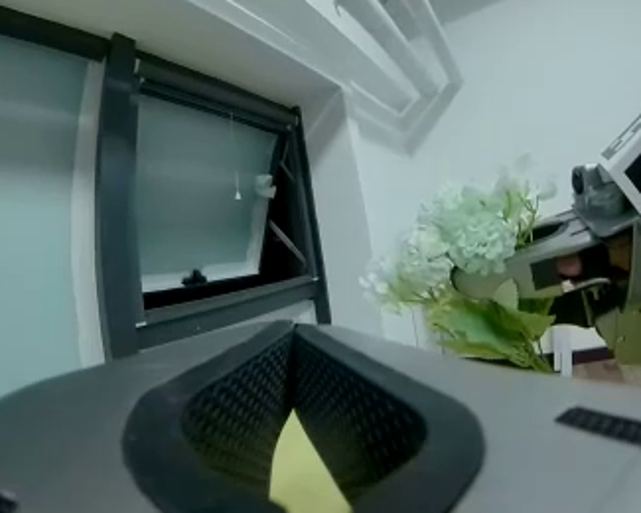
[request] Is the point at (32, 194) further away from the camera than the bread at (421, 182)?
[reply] no bread in view
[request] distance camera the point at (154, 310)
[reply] about 78.4 centimetres
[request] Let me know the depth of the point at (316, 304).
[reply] about 141.1 centimetres
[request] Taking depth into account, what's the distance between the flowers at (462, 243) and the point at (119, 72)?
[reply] about 95.0 centimetres
